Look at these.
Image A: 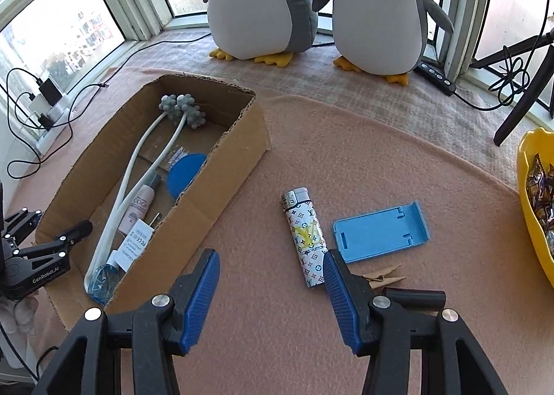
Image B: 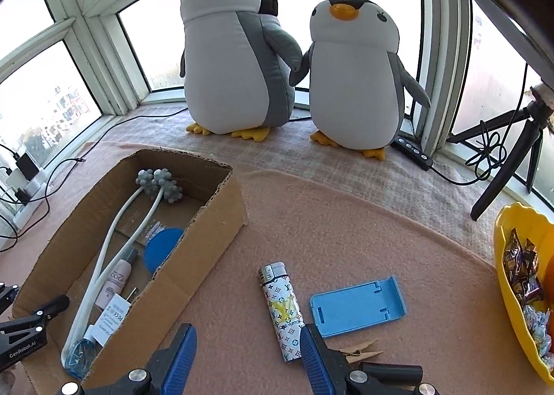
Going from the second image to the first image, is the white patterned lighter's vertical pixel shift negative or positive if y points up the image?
positive
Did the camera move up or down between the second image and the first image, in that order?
down
